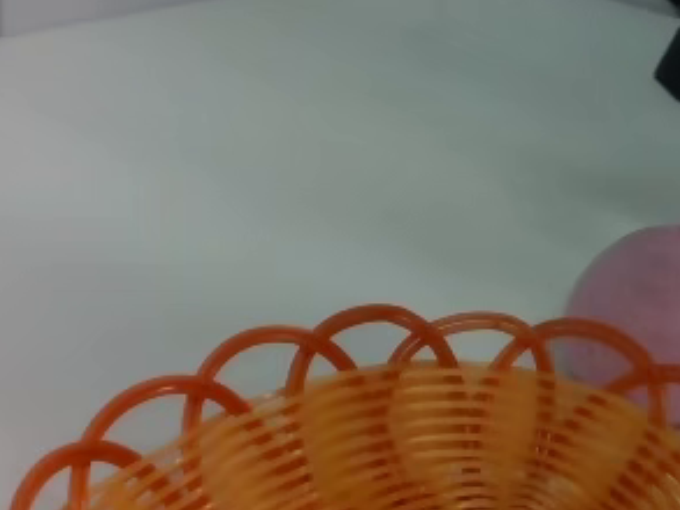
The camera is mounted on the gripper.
**Question:** is pixel (63, 402) behind pixel (216, 258) depth-wise
**Answer:** no

**Question:** Compared with pixel (147, 114), is pixel (400, 487) closer to the camera?
**Answer:** yes

**Question:** Report the depth value at pixel (216, 355).
**Answer:** 28.7 cm

**Question:** Has pixel (240, 471) got more than 40 cm of space between it and the camera?
**Answer:** no

